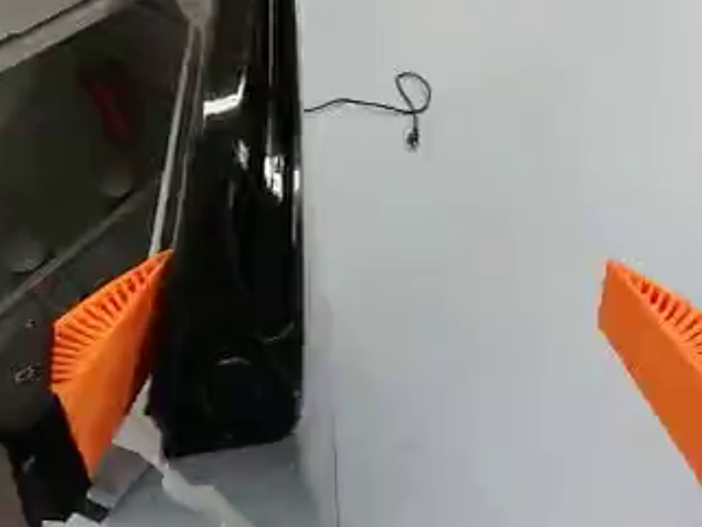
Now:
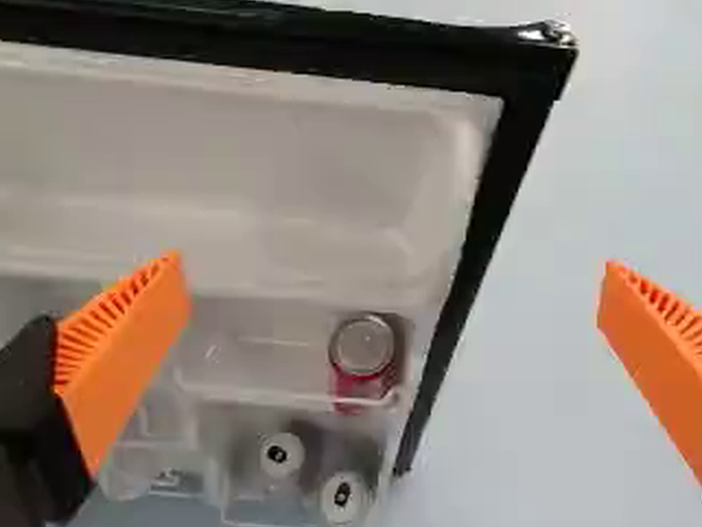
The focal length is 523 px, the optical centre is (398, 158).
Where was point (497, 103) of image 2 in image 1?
moved
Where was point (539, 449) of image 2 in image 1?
hidden
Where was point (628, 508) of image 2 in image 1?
out of view
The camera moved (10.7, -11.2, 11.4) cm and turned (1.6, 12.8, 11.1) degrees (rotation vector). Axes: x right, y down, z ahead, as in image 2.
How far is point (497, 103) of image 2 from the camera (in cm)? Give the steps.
Same point in image 1: it moved, so can't triangulate
Estimated depth ≈ 30.0 cm
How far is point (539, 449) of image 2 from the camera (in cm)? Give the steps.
Same point in image 1: hidden, so can't triangulate
Estimated depth ≈ 87.1 cm
